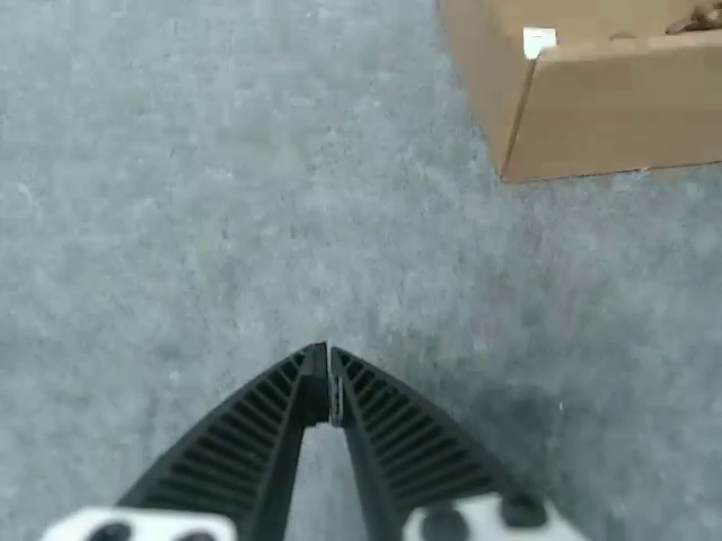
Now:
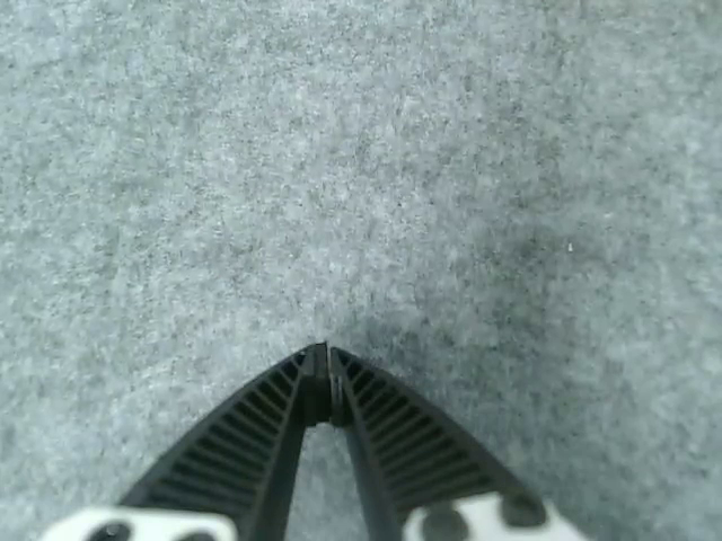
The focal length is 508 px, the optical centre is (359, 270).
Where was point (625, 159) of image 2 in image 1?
[602, 323]
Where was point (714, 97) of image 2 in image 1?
[674, 268]
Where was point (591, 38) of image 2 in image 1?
[561, 223]
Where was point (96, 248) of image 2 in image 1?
[140, 408]
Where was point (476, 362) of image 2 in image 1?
hidden
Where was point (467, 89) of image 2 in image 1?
[460, 266]
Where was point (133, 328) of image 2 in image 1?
hidden
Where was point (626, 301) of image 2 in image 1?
[619, 454]
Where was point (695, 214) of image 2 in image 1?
[671, 371]
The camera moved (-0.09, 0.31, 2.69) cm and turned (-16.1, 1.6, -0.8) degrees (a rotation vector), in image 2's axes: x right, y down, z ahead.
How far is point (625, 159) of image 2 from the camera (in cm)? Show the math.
In image 1: (602, 323)
Lens distortion: small
Corrected for the turn = (602, 323) rotated by (16.1, -1.6, 0.8) degrees = (587, 183)
Shift in x = 587 - 625 = -38 px
Pixels from centre = 587 - 359 = 228 px
Depth = (focal length * move right - pixels from centre * move ahead) / shift = (508 * (-0.09) - 228 * 2.69) / (-38) = (-45.72 - 613.32) / (-38) = -659.04 / (-38) = 17.3 cm
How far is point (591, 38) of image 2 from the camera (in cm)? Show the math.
In image 1: (561, 223)
Lens distortion: small
Corrected for the turn = (561, 223) rotated by (16.1, -1.6, 0.8) degrees = (559, 75)
Shift in y = 75 - 38 = 37 px
Pixels from centre = 75 - 270 = -195 px
Depth = (focal length * move down - pixels from centre * move ahead) / shift = (508 * 0.31 - (-195) * 2.69) / 37 = (157.48 - (-524.55)) / 37 = 682.03 / 37 = 18.4 cm
